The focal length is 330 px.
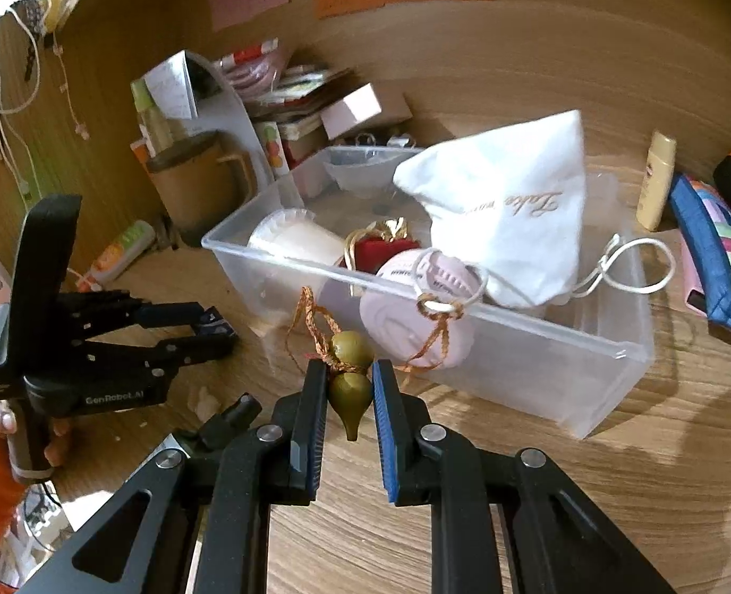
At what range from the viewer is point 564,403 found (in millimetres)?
133

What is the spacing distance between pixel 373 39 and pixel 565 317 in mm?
336

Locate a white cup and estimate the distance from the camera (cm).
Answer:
(293, 242), 20.1 cm

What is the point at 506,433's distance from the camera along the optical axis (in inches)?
6.02

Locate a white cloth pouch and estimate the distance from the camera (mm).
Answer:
(506,218), 142 mm

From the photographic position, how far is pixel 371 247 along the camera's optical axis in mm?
196

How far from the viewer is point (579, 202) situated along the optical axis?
0.129m

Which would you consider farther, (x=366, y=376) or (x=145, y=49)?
(x=145, y=49)

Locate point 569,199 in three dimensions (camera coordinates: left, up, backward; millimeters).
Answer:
(-98, 45, -130)

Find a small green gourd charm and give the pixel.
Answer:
[350, 388]

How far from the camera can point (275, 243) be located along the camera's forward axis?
0.661ft

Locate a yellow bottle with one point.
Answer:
(658, 181)

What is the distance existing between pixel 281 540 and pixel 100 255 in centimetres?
42.6

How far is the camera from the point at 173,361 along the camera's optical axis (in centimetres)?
16.9

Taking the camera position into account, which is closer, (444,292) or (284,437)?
(284,437)

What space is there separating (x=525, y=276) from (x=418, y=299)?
6.1 cm

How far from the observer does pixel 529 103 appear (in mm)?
265

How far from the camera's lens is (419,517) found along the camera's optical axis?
0.426 feet

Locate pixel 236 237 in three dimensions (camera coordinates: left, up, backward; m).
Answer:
(0.093, 0.043, -0.221)

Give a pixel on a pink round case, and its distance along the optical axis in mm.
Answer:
(405, 303), 145 mm

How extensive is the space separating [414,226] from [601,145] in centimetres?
22.9

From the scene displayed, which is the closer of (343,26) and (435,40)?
(435,40)
